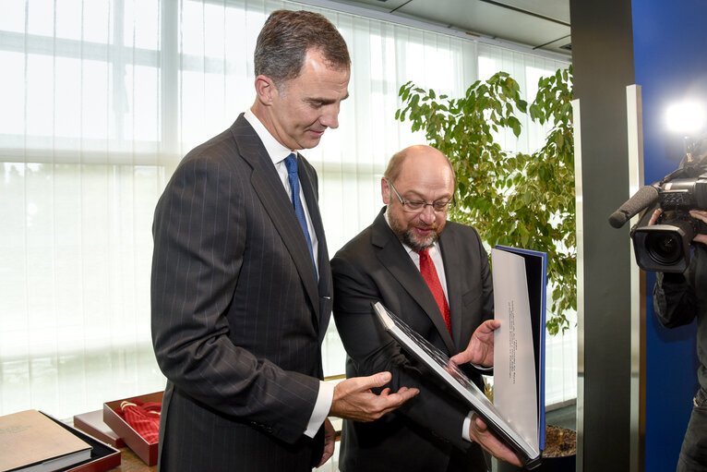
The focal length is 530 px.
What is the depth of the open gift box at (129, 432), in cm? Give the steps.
Opposite edges: (150, 393), (150, 467)
Physical size ≈ 21.0 cm
Size in pixels = 467 - 393 = 74 px
Depth = focal length * physical size / size in pixels = 530 * 21.0 / 74 = 150.4 cm
